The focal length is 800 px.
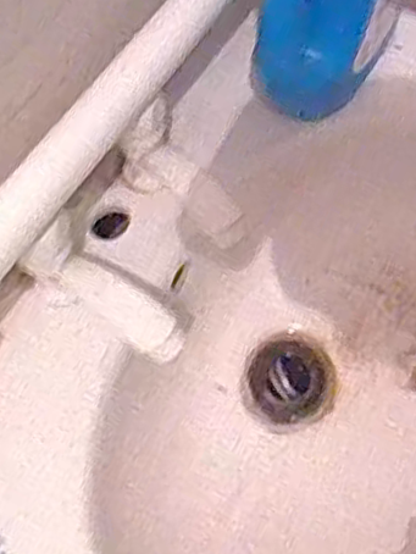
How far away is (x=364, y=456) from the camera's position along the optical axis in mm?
593

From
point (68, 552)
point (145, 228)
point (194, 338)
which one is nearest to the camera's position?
point (68, 552)

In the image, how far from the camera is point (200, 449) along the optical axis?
1.933 feet

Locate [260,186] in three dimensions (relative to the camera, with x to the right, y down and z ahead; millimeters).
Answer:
(42, -72, 631)

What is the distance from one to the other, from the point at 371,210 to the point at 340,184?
31 mm

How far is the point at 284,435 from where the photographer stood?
612mm

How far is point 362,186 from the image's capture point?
615 mm

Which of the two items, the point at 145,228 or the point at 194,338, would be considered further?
the point at 194,338

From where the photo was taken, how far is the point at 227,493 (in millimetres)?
573

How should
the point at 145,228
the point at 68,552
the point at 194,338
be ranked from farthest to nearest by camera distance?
1. the point at 194,338
2. the point at 145,228
3. the point at 68,552

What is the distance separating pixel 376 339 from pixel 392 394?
0.143 ft

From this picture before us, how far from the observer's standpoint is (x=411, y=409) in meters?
0.596

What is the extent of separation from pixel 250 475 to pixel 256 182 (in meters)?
0.217

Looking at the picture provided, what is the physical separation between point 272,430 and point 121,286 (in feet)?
0.679

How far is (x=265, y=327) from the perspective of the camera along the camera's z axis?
63.9 cm

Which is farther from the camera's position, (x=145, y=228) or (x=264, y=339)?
(x=264, y=339)

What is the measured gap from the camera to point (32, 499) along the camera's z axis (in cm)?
51.2

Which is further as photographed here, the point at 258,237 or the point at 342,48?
the point at 258,237

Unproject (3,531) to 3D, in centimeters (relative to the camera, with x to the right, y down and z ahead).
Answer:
(-11.4, 14.2, 49.4)

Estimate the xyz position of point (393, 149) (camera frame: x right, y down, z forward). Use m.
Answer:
(0.144, -0.098, 0.602)

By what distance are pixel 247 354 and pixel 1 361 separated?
0.189m

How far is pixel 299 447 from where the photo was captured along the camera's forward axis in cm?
60.7

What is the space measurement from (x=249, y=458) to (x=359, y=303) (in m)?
0.144
